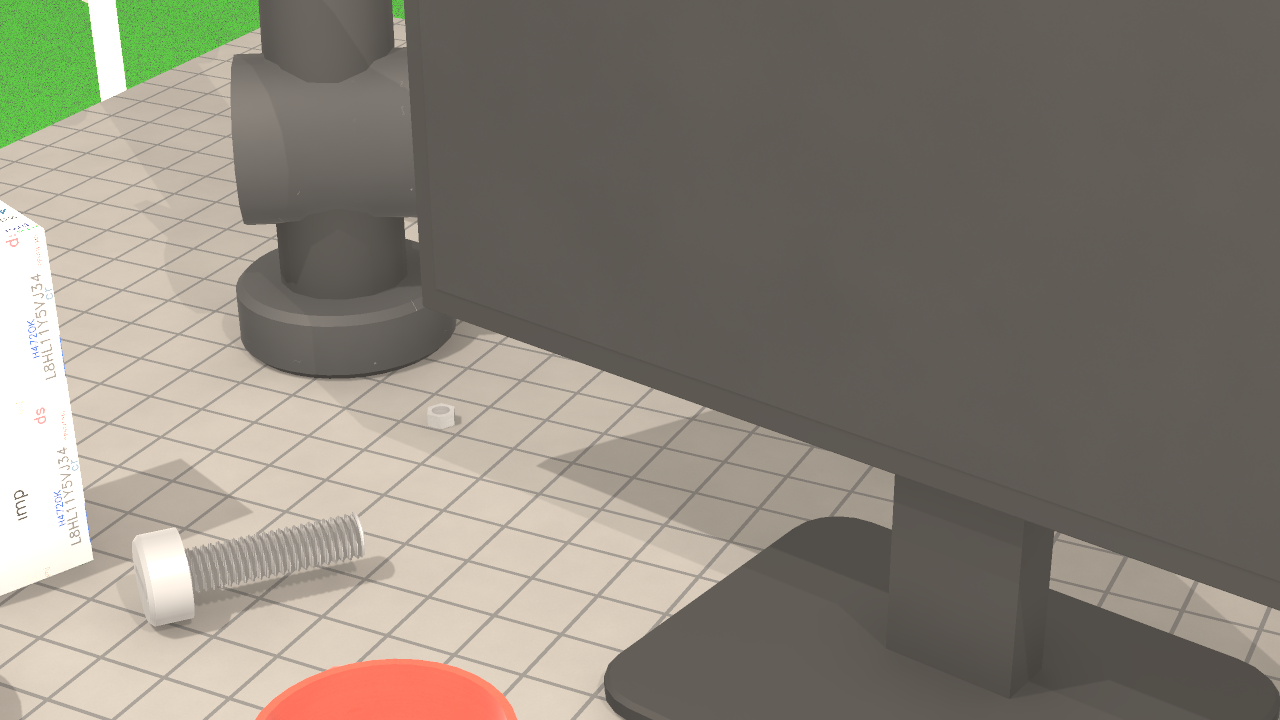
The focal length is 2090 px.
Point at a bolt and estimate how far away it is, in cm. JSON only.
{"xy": [233, 561], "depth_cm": 85.7}
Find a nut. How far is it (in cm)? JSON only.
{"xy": [441, 416], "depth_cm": 100.5}
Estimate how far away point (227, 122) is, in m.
1.40
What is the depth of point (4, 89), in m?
3.91
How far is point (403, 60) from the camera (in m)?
1.03
